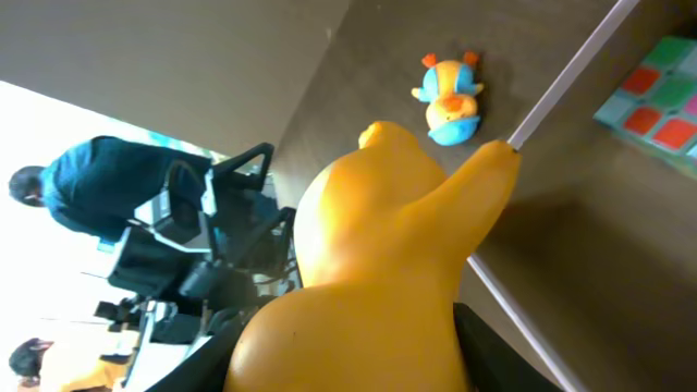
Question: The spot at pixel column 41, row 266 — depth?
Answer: Roughly 212.9 cm from the viewpoint.

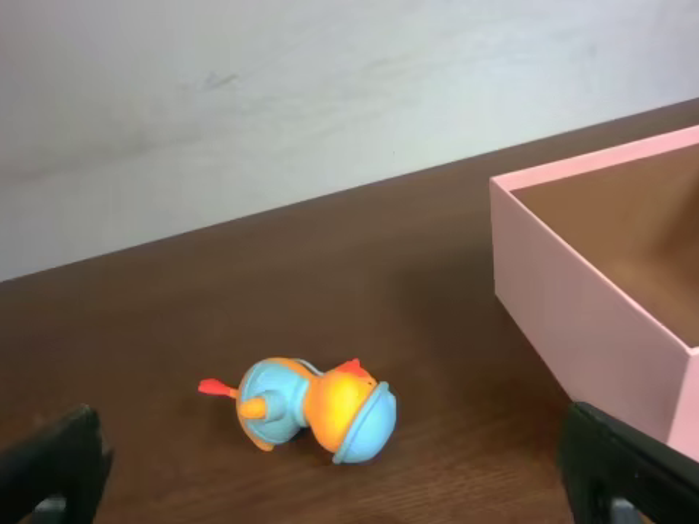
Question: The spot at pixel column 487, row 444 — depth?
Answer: Roughly 27.2 cm from the viewpoint.

